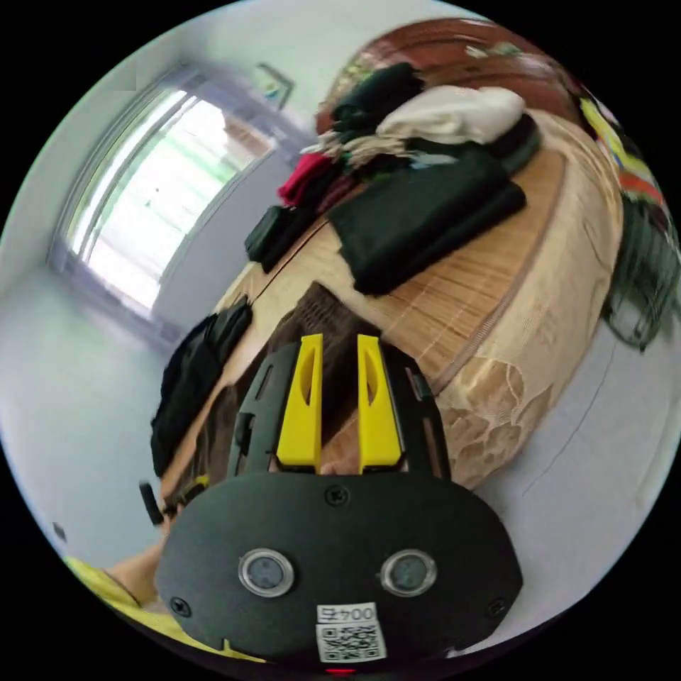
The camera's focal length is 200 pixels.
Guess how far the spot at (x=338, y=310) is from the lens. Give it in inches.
The depth is 10.3 in.
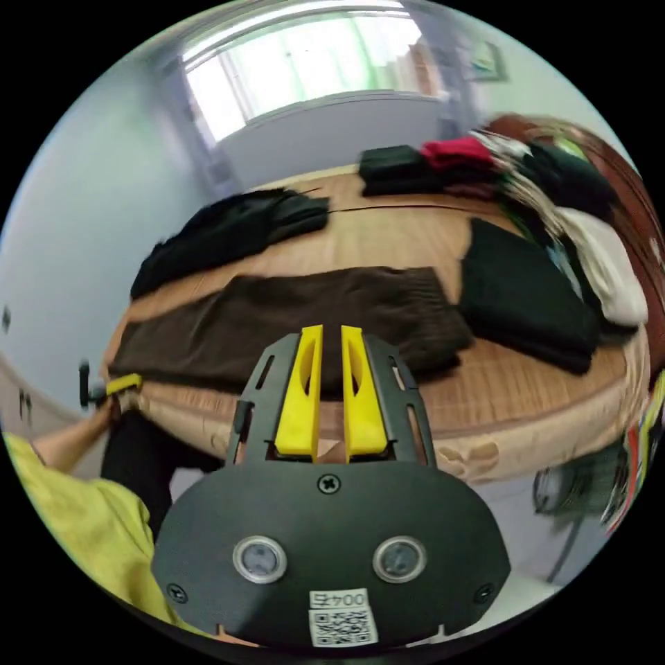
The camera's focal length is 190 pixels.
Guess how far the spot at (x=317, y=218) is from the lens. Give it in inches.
The depth is 23.3 in.
